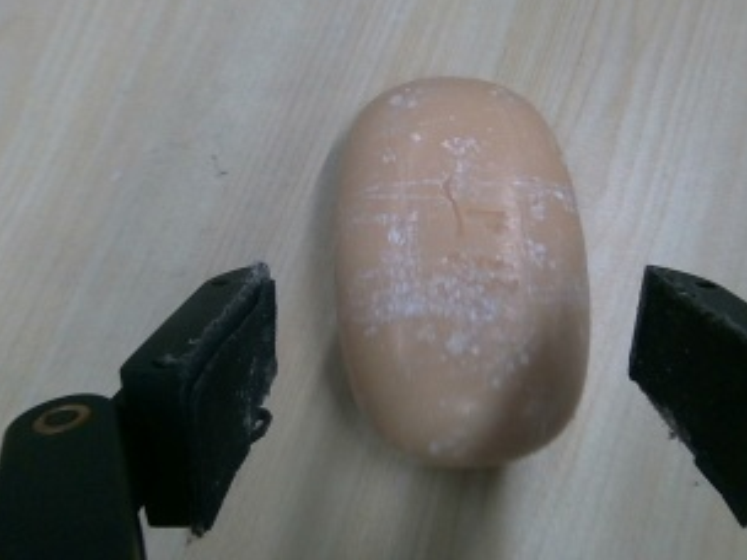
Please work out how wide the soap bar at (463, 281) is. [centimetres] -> 5.7 cm
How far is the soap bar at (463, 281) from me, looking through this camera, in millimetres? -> 113 mm
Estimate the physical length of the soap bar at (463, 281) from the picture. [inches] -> 3.5 in
